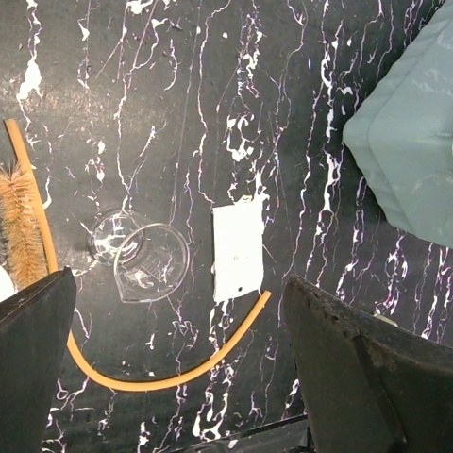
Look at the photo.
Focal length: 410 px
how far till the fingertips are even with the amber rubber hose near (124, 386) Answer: 4.8 centimeters
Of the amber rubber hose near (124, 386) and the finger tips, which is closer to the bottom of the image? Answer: The amber rubber hose near (124, 386)
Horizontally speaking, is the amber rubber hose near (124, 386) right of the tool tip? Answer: No
